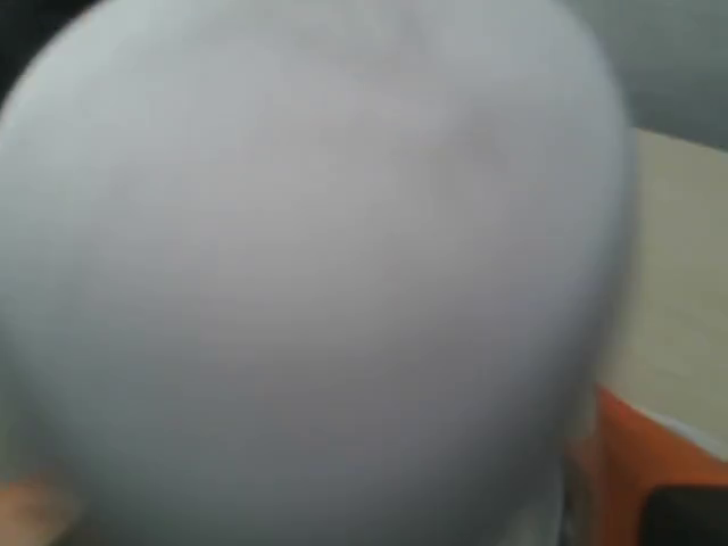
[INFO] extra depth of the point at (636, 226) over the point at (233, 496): 16 in
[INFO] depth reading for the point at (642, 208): 19 in
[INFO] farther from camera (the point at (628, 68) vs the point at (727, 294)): the point at (628, 68)
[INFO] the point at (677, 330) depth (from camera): 15 in
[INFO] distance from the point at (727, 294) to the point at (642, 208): 4 in
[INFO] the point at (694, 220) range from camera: 18 in
